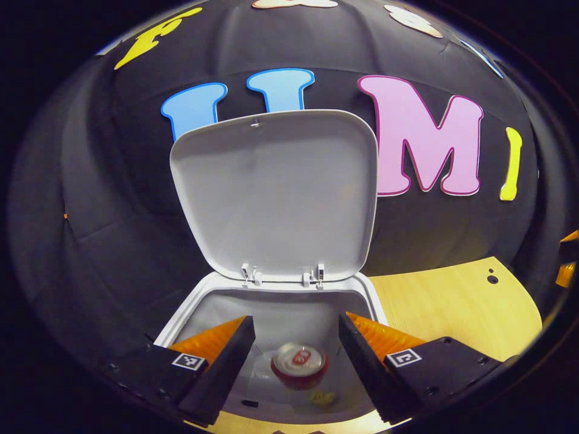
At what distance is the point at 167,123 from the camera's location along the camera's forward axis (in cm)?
32.4

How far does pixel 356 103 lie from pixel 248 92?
0.21 meters

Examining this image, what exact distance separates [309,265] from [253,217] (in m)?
0.10

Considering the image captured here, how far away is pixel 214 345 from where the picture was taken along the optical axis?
85 mm

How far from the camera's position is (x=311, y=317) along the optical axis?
259mm

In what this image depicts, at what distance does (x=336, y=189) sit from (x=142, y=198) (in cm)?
54.2

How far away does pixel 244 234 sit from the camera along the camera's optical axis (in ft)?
0.68

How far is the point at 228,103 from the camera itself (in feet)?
1.02

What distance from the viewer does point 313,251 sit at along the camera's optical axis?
21.1 centimetres

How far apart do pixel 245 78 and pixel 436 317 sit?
79.9 centimetres

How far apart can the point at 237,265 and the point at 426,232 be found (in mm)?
494

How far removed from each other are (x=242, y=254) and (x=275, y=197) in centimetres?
9.5

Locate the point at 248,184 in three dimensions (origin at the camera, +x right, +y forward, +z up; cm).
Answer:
(-3.8, 17.4, 3.4)

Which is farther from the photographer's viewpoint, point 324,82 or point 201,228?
point 324,82

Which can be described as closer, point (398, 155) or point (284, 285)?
point (284, 285)

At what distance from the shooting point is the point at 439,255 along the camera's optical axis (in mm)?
485

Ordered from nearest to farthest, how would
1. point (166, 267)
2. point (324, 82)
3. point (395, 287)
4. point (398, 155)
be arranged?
point (324, 82) < point (398, 155) < point (395, 287) < point (166, 267)

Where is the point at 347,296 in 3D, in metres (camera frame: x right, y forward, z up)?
(0.071, 0.210, -0.110)

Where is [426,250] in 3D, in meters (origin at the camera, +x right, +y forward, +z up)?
(0.420, 0.476, -0.114)

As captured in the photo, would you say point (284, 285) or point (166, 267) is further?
point (166, 267)

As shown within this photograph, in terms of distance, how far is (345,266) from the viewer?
0.22 meters

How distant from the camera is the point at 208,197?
0.18 metres

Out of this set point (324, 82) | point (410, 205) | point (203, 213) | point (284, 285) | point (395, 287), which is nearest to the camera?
point (203, 213)
